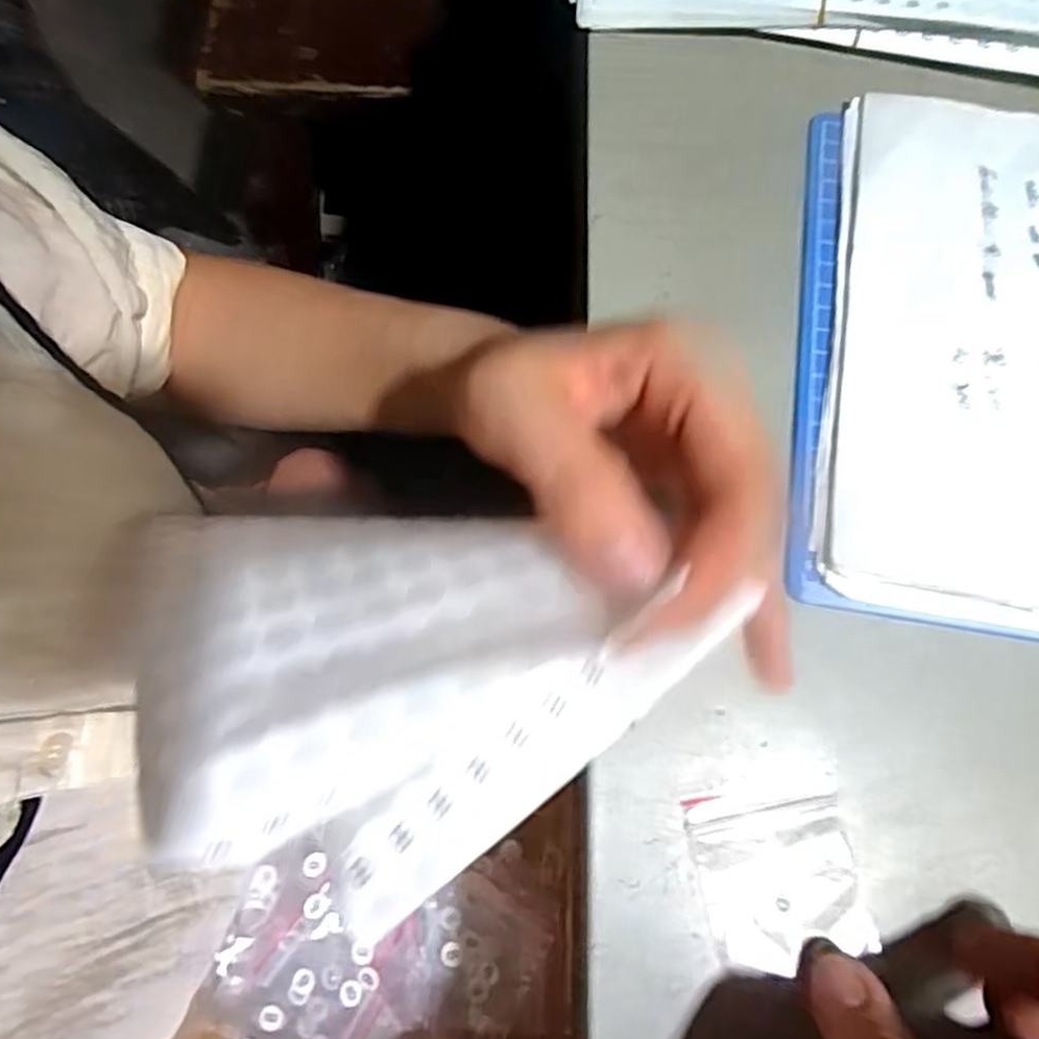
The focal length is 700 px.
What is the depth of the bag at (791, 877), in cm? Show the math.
Endpoints: (736, 783), (791, 974)
True span ≈ 6.4 cm
Span in pixels = sqrt((791 - 736)^2 + (974 - 783)^2) = 199 px
Depth = focal length * true span / span in pixels = 700 * 6.4 / 199 = 22.5 cm
